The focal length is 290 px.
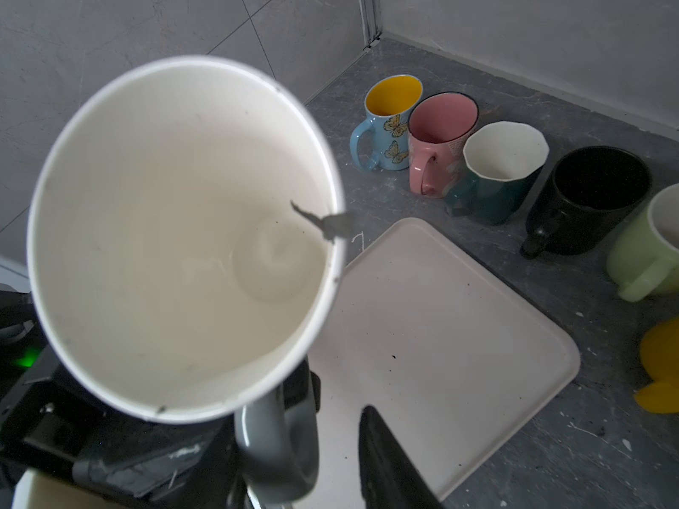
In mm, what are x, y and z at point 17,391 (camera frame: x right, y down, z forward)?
(-115, 46, 88)

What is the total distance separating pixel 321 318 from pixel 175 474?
0.331 feet

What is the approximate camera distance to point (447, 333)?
0.395 m

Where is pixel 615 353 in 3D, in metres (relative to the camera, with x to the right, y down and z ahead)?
(0.298, 0.102, 0.354)

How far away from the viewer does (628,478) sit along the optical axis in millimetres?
311

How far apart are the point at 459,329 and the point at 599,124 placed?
0.360 meters

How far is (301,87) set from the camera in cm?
72.8

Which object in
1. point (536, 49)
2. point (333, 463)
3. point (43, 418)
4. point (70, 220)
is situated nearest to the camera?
point (70, 220)

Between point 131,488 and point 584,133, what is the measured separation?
0.627 m

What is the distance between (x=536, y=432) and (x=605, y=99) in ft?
1.564

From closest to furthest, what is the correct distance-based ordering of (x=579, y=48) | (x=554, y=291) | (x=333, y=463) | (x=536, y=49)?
(x=333, y=463) → (x=554, y=291) → (x=579, y=48) → (x=536, y=49)

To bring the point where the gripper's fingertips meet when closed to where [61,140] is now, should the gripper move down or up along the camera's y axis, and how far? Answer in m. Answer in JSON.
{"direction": "up", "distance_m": 0.077}

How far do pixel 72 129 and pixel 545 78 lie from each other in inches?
26.83

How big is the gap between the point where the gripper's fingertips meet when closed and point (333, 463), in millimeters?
329

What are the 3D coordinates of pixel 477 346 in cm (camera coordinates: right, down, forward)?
(16.8, 10.8, 38.1)

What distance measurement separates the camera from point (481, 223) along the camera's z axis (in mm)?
451

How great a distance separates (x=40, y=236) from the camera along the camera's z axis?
0.063 meters

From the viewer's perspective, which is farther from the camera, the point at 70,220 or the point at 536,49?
the point at 536,49

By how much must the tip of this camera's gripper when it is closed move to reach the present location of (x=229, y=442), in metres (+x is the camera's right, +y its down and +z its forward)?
(-0.016, -0.003, -0.020)

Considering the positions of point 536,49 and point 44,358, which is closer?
point 44,358

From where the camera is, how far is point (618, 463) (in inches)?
12.46

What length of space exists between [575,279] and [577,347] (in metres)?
0.079

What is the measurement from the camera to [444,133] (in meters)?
0.454

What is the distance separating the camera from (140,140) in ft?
0.236

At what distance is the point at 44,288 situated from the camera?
63 millimetres

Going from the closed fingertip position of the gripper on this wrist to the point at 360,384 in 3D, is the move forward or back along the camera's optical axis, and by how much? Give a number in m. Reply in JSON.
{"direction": "forward", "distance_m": 0.297}

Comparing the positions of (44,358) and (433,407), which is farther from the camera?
(433,407)
